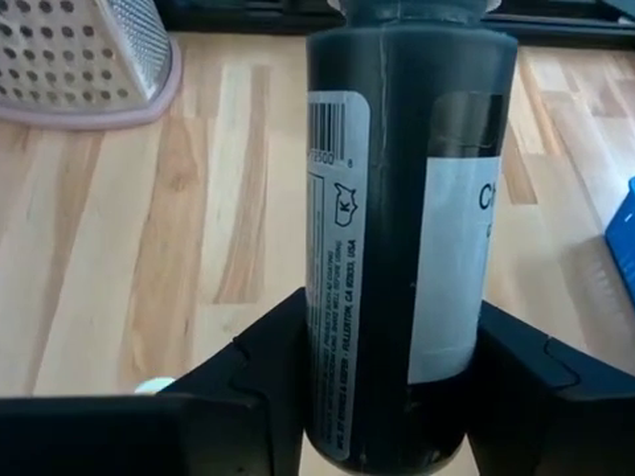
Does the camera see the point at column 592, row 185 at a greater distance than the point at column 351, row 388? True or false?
True.

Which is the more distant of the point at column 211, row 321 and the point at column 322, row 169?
point at column 211, row 321

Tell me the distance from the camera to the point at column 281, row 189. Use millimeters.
338

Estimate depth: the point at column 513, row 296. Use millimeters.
300

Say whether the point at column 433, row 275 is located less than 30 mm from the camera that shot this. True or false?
False.

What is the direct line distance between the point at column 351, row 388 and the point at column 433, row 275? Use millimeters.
25

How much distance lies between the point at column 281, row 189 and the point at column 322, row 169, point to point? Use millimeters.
271

